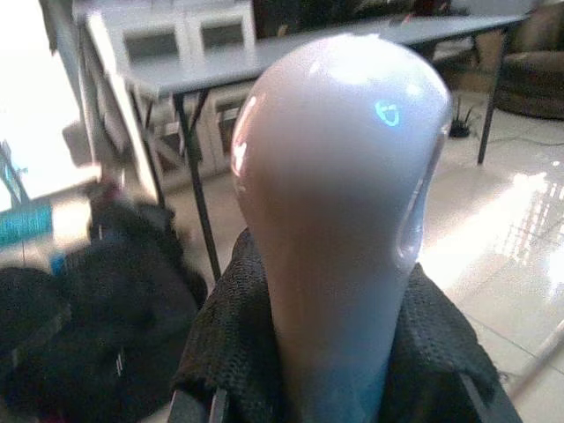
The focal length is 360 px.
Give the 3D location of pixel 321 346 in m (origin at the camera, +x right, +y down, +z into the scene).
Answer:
(0.005, 0.020, 0.054)

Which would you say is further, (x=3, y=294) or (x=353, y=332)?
(x=3, y=294)

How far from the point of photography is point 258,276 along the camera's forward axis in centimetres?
6.3

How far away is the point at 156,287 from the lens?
908 mm

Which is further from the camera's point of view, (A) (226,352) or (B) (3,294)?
(B) (3,294)

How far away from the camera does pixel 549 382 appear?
2.737 ft

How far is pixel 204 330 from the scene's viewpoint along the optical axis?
0.061 meters

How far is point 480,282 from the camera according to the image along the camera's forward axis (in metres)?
1.104

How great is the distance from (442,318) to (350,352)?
1.9 centimetres

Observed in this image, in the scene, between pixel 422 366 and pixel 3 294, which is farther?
pixel 3 294

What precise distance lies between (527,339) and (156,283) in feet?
3.161

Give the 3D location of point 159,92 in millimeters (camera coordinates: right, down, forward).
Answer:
(-289, -268, 813)

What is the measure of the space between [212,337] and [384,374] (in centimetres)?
2.9

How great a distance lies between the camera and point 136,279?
912 mm

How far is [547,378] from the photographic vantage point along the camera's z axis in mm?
842

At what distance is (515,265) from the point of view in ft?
3.788

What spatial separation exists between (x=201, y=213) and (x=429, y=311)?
97.5 cm
